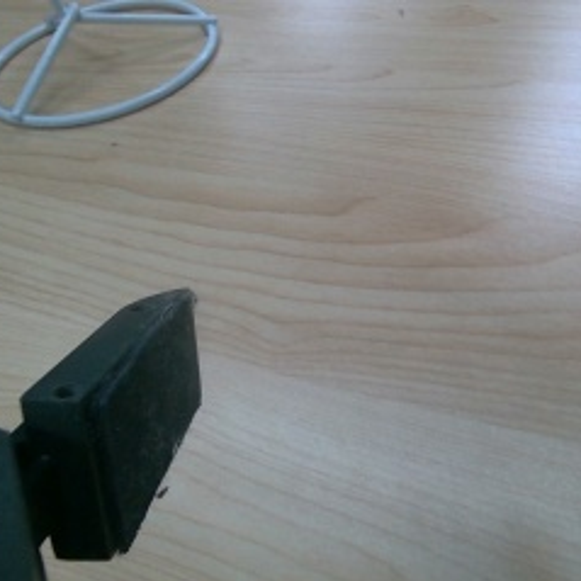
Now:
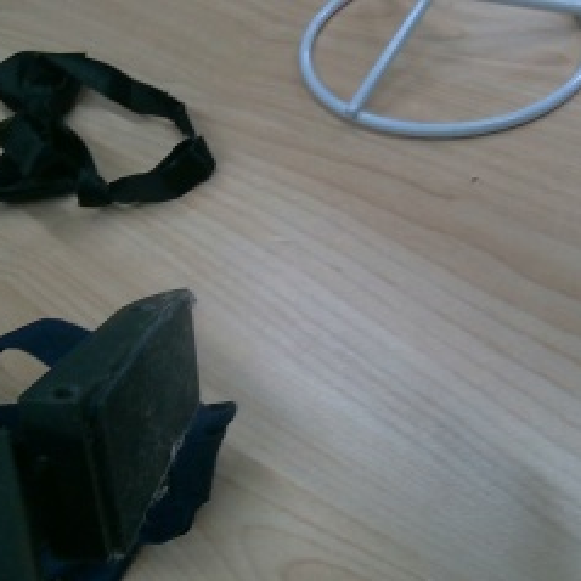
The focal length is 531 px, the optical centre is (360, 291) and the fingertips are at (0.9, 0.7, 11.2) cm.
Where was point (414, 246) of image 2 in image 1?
[64, 196]
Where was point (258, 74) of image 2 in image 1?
out of view
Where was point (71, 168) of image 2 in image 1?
out of view
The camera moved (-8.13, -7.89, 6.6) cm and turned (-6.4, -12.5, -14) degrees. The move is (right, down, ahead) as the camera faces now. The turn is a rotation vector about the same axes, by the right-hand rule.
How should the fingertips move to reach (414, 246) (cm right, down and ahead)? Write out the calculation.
In image 1: (64, 196)
Lens distortion: small
With the camera's turn undone = (64, 196) rotated by (6.4, 12.5, 14) degrees = (230, 92)
Shift in x = 230 - 414 = -184 px
Pixels from centre = 230 - 360 = -130 px
Depth = (focal length * move right - pixels from centre * move ahead) / shift = (531 * (-8.13) - (-130) * 6.6) / (-184) = (-4317.03 - (-858)) / (-184) = -3459.03 / (-184) = 18.8 cm
Right of the camera = (x - centre x) * depth / focal length = (414 - 360) * 18.8 / 531 = 1.9 cm
Down from the camera = (y - centre y) * depth / focal length = (246 - 291) * 18.8 / 531 = -1.6 cm
From the fingertips = (right, down, depth) - fingertips = (1.9, -1.6, 18.8) - (0.9, 0.7, 11.2) = (1.0, -2.3, 7.6) cm
Between the fingers? no
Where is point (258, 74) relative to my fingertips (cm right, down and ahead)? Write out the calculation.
In image 1: out of view, so can't triangulate
Depth: about 25.2 cm
Right of the camera = (x - centre x) * depth / focal length = (258 - 360) * 25.2 / 531 = -4.8 cm
Down from the camera = (y - centre y) * depth / focal length = (74 - 291) * 25.2 / 531 = -10.3 cm
From the fingertips = (right, down, depth) - fingertips = (-4.8, -10.3, 25.2) - (0.9, 0.7, 11.2) = (-5.7, -11.0, 14.0) cm
Between the fingers? no
